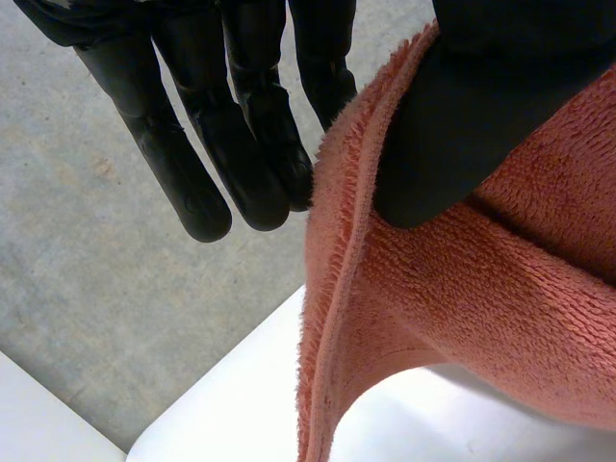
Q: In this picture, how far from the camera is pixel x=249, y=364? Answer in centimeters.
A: approx. 64.6 cm
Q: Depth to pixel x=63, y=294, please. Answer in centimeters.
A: approx. 64.9 cm
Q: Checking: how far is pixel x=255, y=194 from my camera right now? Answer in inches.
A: approx. 4.9 in
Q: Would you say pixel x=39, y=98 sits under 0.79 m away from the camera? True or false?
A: true
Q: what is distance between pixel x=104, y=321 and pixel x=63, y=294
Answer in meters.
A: approx. 0.084 m
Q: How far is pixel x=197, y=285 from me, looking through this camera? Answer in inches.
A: approx. 28.4 in
